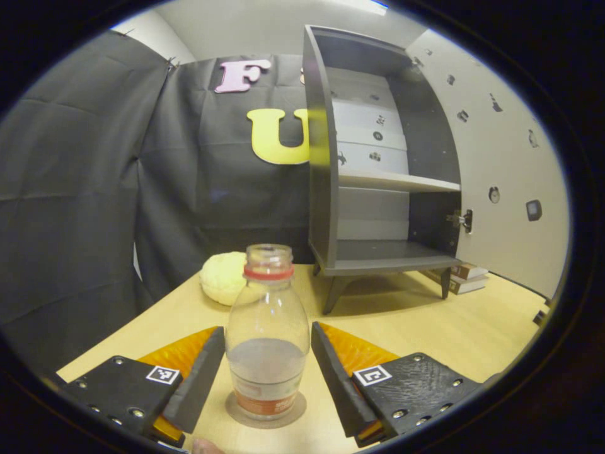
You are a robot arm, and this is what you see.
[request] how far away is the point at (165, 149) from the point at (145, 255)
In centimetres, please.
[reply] Around 54.1 centimeters.
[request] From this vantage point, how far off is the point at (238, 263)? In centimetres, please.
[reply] Around 42.8 centimeters.
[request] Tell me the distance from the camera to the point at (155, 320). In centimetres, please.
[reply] Around 28.1 centimeters.
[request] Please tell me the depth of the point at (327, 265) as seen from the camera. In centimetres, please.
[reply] Around 36.9 centimeters.
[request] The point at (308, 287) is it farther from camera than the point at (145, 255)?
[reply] No.
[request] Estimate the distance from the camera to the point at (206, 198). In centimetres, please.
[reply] Around 72.9 centimeters.
